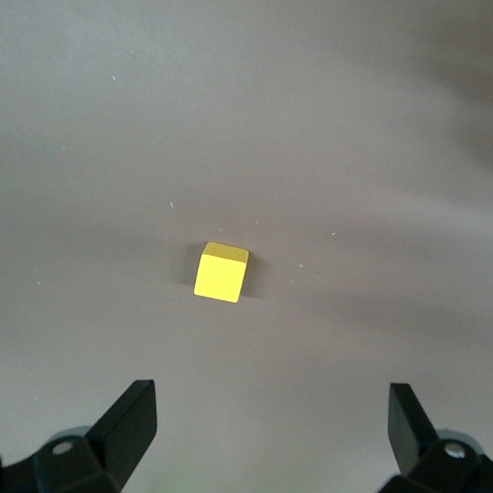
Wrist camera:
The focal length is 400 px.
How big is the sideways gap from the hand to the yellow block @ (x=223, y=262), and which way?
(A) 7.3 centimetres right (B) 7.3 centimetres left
B
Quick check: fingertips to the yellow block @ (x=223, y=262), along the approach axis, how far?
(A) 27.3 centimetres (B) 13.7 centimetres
A
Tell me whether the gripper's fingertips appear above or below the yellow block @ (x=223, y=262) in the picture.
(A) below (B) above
A
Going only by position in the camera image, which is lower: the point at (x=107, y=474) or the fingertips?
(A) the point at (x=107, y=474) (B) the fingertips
A
